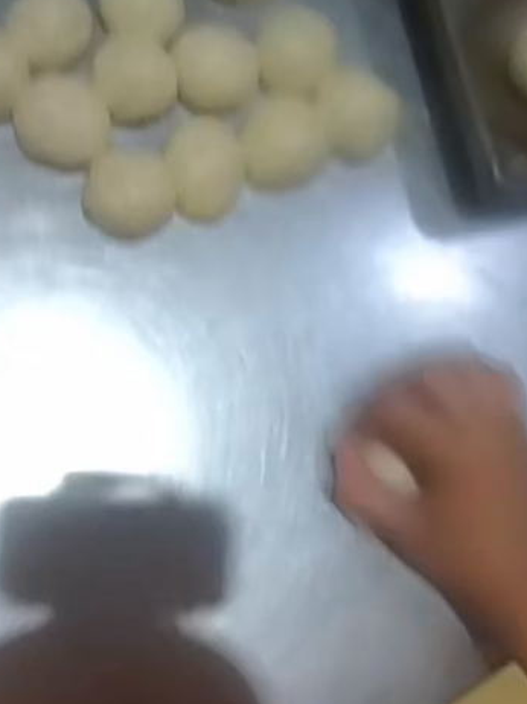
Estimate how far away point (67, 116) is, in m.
0.450
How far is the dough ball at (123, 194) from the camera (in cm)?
45.4
